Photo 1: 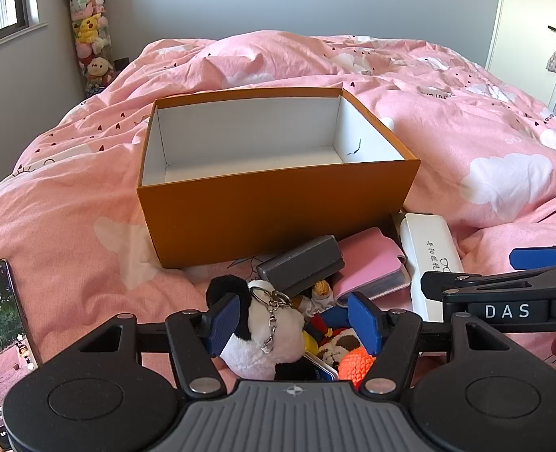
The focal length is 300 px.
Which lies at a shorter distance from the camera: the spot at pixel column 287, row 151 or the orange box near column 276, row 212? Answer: orange box near column 276, row 212
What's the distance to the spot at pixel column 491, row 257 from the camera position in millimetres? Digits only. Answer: 290
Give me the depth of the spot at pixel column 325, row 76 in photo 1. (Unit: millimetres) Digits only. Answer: 652
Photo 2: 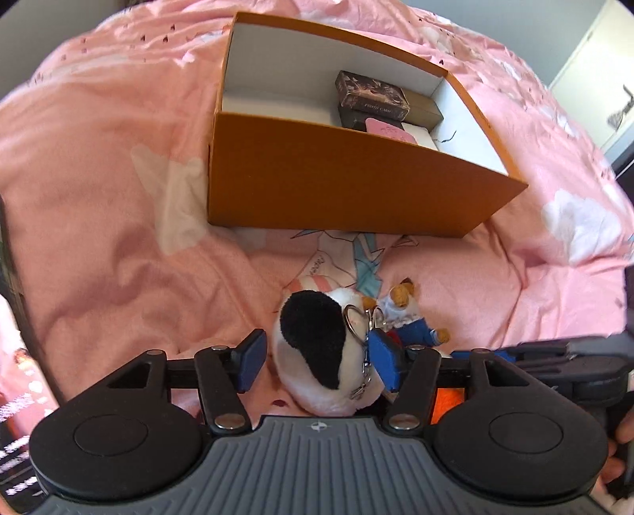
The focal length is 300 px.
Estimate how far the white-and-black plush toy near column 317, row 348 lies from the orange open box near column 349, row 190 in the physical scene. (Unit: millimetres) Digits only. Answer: 123
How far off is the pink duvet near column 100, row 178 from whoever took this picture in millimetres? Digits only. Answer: 143
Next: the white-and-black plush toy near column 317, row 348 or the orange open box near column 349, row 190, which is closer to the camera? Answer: white-and-black plush toy
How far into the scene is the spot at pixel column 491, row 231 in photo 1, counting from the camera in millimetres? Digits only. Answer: 313
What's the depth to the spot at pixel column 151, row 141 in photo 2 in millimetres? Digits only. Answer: 212
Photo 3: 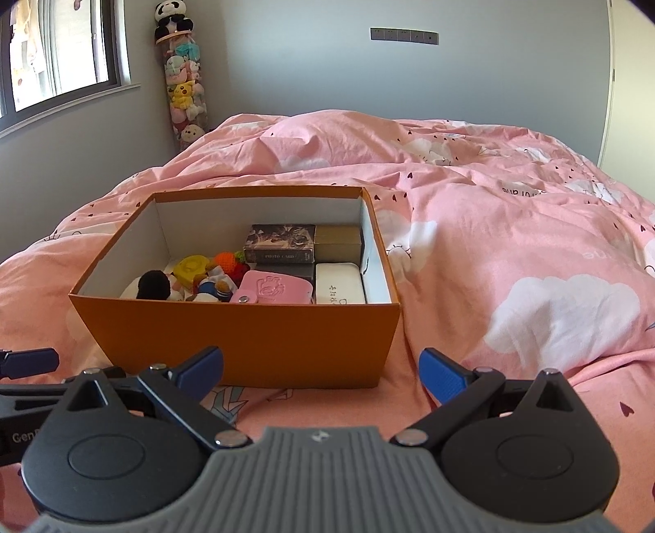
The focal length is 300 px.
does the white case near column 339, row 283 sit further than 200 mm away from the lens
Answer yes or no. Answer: Yes
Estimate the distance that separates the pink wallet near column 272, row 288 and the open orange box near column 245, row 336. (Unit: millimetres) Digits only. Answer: 89
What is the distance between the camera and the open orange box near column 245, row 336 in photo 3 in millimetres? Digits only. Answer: 232
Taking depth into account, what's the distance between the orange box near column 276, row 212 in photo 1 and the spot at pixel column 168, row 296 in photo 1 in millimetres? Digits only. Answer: 135
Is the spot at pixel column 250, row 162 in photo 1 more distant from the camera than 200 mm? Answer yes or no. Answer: Yes
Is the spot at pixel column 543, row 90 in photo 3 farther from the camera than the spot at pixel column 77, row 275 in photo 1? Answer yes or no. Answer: Yes
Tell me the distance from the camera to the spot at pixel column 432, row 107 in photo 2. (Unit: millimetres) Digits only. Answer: 346
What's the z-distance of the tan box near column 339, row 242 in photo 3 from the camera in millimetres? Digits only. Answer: 376
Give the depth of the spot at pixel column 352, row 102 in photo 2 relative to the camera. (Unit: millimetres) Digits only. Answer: 309
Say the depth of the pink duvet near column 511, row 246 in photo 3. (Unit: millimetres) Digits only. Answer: 310
